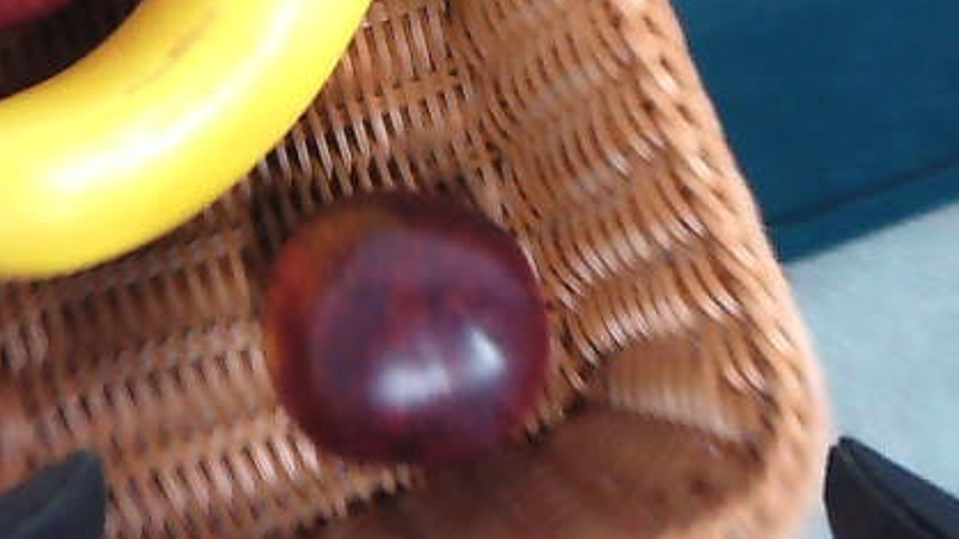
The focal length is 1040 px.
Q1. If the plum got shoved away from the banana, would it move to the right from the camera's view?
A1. yes

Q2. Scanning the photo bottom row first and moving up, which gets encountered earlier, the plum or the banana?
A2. the plum

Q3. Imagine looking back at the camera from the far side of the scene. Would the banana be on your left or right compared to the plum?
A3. right

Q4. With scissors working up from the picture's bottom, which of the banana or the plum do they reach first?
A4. the plum

